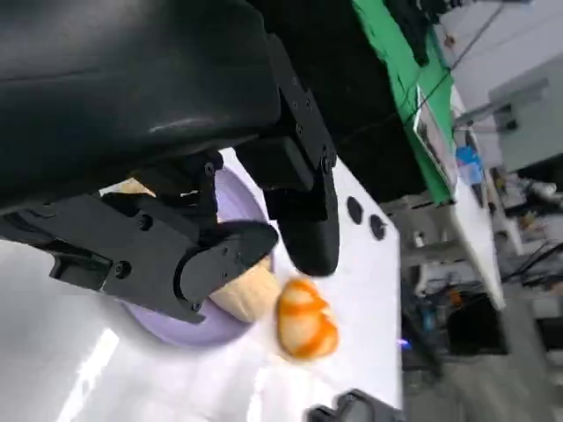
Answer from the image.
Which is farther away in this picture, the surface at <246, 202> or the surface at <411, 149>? The surface at <411, 149>.
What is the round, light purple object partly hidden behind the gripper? a plate or shallow bowl
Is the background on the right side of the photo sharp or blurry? The background on the right side is blurry.
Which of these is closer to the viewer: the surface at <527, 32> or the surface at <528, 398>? The surface at <527, 32>.
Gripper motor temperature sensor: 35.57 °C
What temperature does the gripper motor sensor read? 35.57 °C
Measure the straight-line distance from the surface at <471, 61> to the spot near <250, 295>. ~2222 millimeters.
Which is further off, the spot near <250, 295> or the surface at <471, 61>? The surface at <471, 61>.
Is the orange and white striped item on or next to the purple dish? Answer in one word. Next
